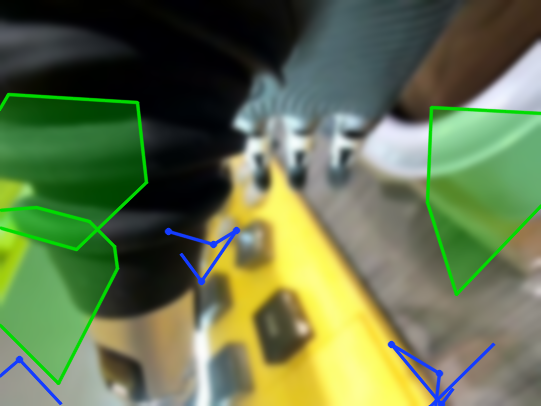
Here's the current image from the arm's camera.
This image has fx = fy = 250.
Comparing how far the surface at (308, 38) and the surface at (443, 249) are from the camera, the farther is the surface at (443, 249).
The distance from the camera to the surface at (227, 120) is six centimetres.
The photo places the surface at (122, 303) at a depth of seven centimetres.
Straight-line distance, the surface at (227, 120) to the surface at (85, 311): six centimetres.
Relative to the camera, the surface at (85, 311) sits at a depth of seven centimetres.
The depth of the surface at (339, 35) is seven centimetres.
